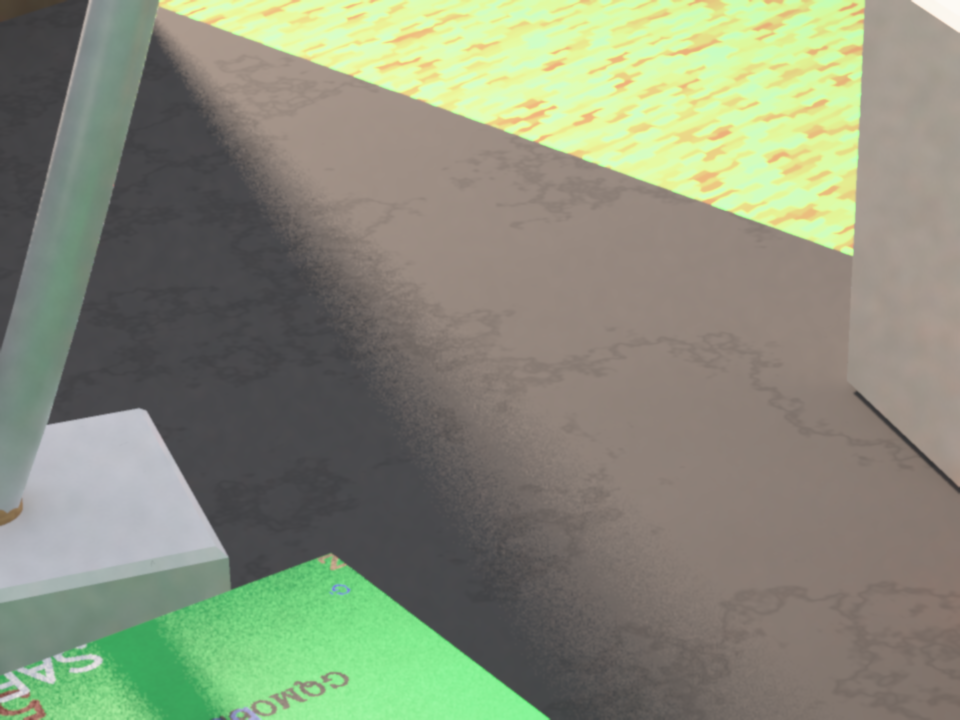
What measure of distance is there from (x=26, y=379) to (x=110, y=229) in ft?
0.721

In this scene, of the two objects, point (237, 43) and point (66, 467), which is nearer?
point (66, 467)

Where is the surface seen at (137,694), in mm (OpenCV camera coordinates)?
(-60, 59, 499)

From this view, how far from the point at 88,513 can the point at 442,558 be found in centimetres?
8.1

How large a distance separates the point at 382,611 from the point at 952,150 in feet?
0.575

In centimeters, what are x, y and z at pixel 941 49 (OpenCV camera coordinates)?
(9.9, -6.7, 60.7)

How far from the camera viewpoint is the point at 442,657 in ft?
1.665

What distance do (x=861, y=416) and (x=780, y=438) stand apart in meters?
0.023

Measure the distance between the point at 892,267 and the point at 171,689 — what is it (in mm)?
225

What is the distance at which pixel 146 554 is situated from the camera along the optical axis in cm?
56.5

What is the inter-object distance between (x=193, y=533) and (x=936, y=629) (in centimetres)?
15.5

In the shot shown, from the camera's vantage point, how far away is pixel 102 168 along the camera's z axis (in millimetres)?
540

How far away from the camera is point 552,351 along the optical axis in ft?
2.305

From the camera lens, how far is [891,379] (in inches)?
25.92

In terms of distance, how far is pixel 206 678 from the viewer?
1.650 ft

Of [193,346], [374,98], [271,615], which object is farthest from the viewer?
[374,98]

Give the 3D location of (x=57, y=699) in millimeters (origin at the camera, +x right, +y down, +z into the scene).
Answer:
(-74, 60, 498)

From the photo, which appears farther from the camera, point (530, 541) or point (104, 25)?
point (530, 541)

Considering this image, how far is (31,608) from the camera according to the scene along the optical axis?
0.557 m

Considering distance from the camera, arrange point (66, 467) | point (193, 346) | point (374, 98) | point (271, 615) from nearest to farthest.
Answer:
point (271, 615) → point (66, 467) → point (193, 346) → point (374, 98)

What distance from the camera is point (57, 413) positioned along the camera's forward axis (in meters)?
0.678

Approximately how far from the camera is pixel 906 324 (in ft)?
2.119

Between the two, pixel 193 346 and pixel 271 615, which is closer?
pixel 271 615
